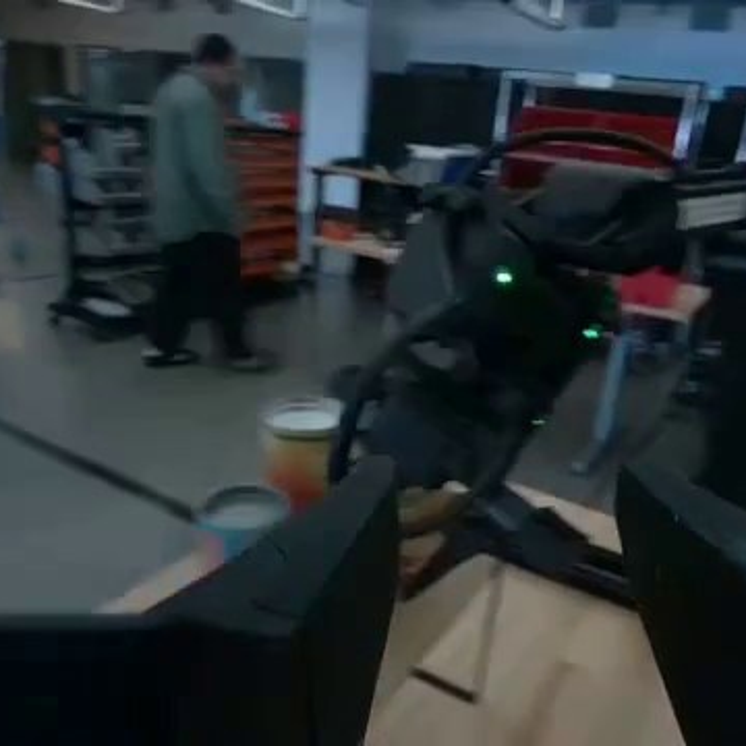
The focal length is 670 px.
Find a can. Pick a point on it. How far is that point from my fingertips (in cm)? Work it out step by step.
Where the fingertips would meet: at (522, 496), depth ≈ 11.0 cm
Can: at (245, 508), depth ≈ 48.9 cm
Forward = object depth - fingertip depth = 48.9 - 11.0 = 37.9 cm
Right of the fingertips ≈ -16.7 cm
Down from the fingertips ≈ 7.6 cm
Distance = √(forward² + right² + down²) = √(37.9² + (-16.7)² + 7.6²) = 42.1 cm
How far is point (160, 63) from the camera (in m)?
5.314
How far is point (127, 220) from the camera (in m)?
4.172
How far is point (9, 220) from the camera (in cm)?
513.5
